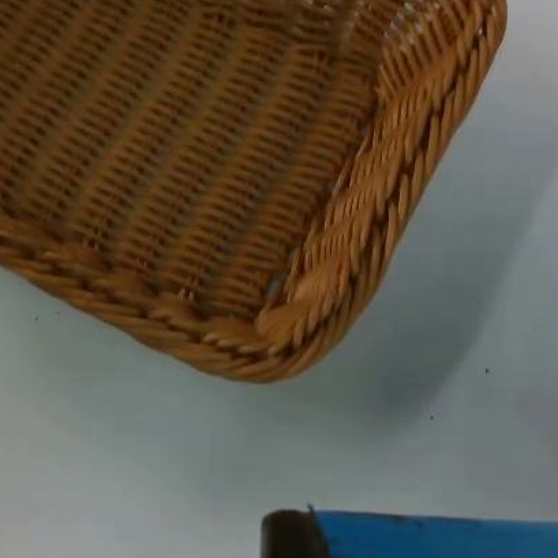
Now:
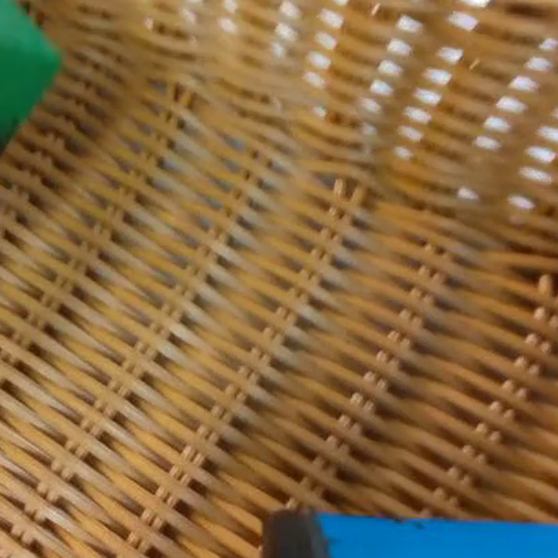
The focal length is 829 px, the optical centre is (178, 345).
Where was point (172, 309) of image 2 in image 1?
[131, 80]
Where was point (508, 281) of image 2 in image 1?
[299, 57]
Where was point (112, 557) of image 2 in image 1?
[106, 194]
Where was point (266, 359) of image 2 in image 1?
[181, 101]
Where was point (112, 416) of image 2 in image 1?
[103, 132]
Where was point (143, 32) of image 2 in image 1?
out of view
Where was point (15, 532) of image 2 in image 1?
[56, 186]
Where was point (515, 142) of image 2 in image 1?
out of view
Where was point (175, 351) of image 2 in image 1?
[134, 100]
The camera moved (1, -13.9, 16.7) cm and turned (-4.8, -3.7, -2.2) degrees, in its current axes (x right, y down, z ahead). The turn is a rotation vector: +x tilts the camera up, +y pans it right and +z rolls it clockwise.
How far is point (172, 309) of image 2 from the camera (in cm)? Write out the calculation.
Same point in image 1: (131, 80)
Lens distortion: small
With the camera's turn undone = (131, 80) rotated by (4.8, 3.7, 2.2) degrees = (196, 1)
Disparity in y = 1 − 309 = -308 px
Pixels from centre = 1 − 345 = -344 px
Depth = (focal length × move down − pixels from centre × move ahead) ÷ disparity = (829 × (-13.9) − (-344) × 16.7) ÷ (-308) = (-11523.1 − (-5744.8)) ÷ (-308) = -5778.3 ÷ (-308) = 18.8 cm
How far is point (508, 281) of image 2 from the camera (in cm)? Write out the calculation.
Same point in image 1: (299, 57)
Lens distortion: small
With the camera's turn undone = (299, 57) rotated by (4.8, 3.7, 2.2) degrees = (372, -21)
Disparity in y = -21 − 281 = -302 px
Pixels from centre = -21 − 345 = -366 px
Depth = (focal length × move down − pixels from centre × move ahead) ÷ disparity = (829 × (-13.9) − (-366) × 16.7) ÷ (-302) = (-11523.1 − (-6112.2)) ÷ (-302) = -5410.9 ÷ (-302) = 17.9 cm
